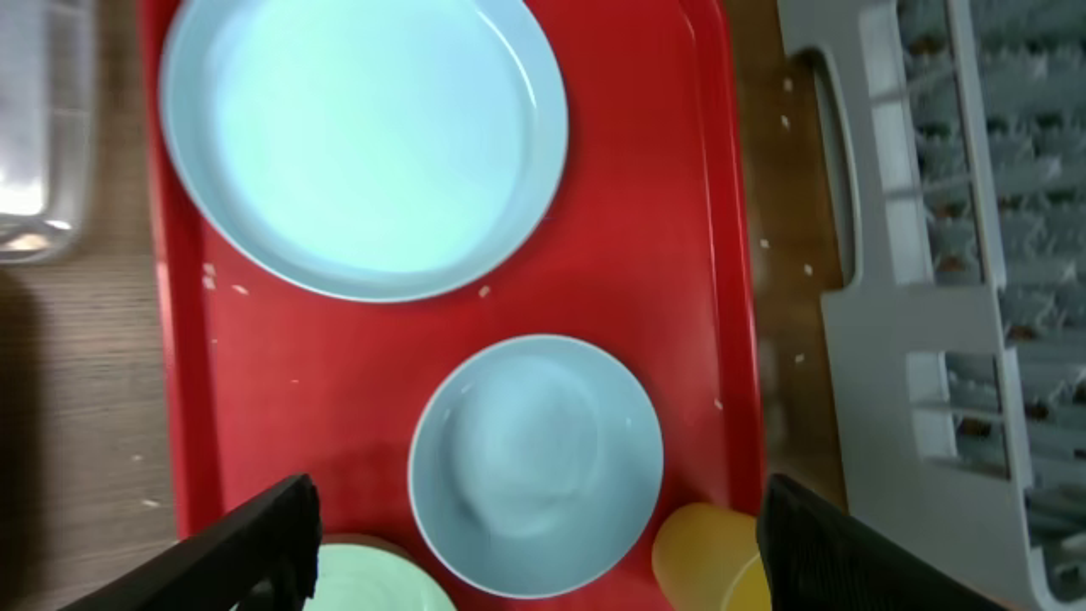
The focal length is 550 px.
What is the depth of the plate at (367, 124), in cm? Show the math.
True size: about 17.9 cm
Edges: (170, 151), (564, 151)
Size in pixels = 564 - 170 = 394 px
Distance from the camera = focal length * true size / size in pixels = 550 * 17.9 / 394 = 25.0 cm
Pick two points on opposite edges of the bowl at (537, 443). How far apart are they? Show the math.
True size: about 11.8 cm
Edges: (409, 467), (662, 467)
Size in pixels = 662 - 409 = 253 px
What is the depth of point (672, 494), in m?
0.315
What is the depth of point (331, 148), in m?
0.272
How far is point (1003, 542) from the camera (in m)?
0.263
